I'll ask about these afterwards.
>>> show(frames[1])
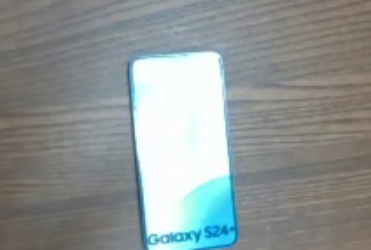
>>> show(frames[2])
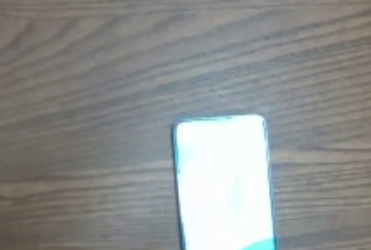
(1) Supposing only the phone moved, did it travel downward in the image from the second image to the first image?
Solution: no
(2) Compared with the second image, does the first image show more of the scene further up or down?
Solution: down
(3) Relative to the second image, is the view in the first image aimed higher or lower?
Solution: lower
